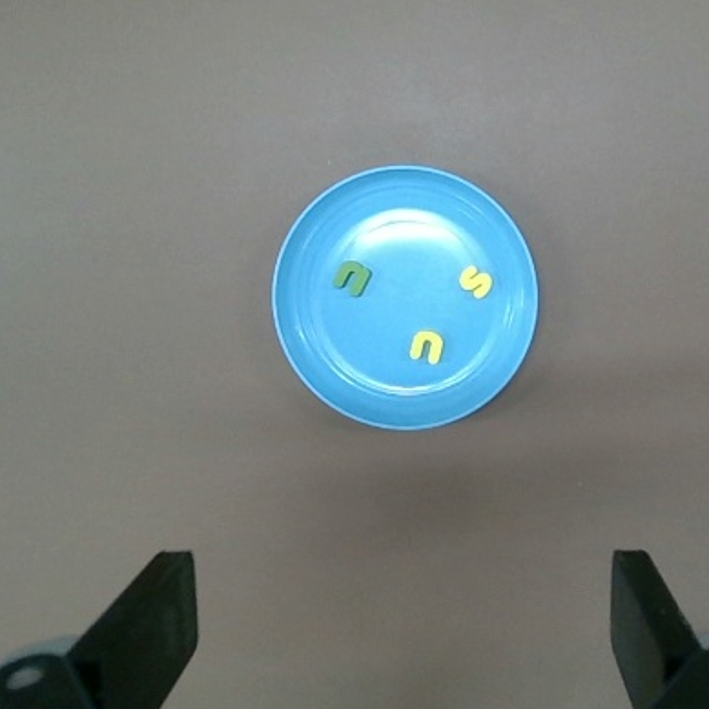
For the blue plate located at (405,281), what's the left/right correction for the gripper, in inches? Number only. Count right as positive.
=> -1.0
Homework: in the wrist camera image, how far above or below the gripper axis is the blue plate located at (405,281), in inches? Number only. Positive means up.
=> +1.7
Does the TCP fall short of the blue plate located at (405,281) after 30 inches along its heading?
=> nope
